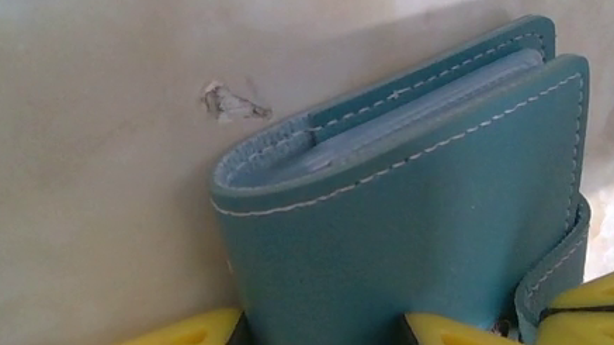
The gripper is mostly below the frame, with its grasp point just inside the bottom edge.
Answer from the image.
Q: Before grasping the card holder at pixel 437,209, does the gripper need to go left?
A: No
